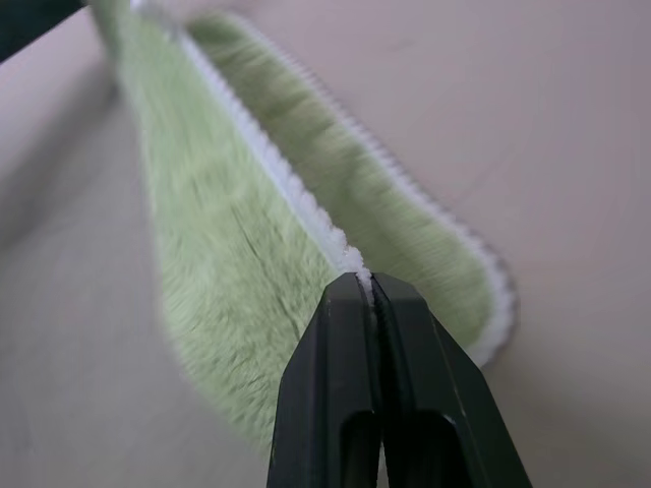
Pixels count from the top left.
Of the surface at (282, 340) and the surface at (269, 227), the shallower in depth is the surface at (282, 340).
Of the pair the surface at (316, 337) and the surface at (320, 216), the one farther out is the surface at (320, 216).
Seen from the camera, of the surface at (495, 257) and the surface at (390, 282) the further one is the surface at (495, 257).
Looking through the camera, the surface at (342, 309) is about 7.2 centimetres away.
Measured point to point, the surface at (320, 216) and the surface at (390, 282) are 2.7 centimetres apart.
